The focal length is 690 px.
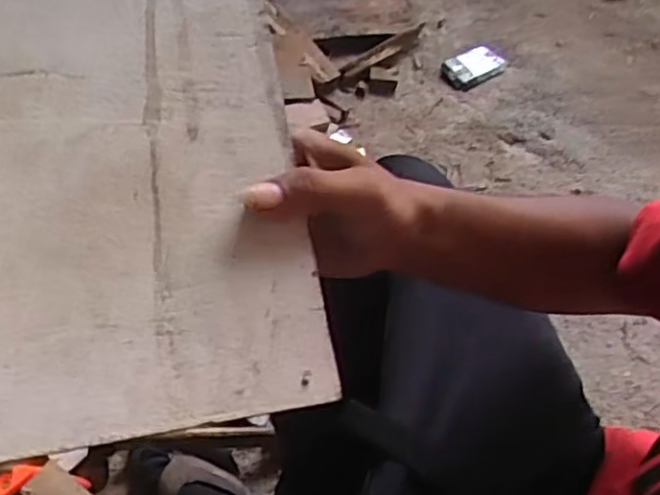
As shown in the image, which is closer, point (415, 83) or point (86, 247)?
point (86, 247)

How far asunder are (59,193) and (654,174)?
1.11m

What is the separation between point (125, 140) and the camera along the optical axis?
0.30 m

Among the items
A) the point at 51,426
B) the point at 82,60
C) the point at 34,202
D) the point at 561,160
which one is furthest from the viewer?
the point at 561,160

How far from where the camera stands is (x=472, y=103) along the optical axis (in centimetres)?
123.6

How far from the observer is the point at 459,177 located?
1136mm

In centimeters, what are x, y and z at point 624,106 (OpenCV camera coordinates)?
(54.4, -26.2, 127.2)

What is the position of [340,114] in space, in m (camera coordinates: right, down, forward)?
(0.017, -0.227, 1.173)

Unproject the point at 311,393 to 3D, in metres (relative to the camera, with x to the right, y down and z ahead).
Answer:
(-0.008, 0.061, 0.289)

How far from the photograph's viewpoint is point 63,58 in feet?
0.98

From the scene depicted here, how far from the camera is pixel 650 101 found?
1279 mm

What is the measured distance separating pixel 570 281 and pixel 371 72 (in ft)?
2.81

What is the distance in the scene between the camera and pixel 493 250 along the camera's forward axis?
0.42m

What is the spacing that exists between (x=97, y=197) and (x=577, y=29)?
130.6cm

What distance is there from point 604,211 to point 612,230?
0.067ft

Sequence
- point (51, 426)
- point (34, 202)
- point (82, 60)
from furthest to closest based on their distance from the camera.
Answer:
point (82, 60)
point (34, 202)
point (51, 426)

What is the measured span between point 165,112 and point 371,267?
14.1cm

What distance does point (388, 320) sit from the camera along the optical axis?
0.62 metres

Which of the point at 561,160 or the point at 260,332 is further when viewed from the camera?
the point at 561,160

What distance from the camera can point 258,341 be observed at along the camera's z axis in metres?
0.29

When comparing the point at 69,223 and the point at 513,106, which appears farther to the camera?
the point at 513,106

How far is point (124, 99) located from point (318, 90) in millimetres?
889

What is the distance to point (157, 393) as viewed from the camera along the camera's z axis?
0.880 feet
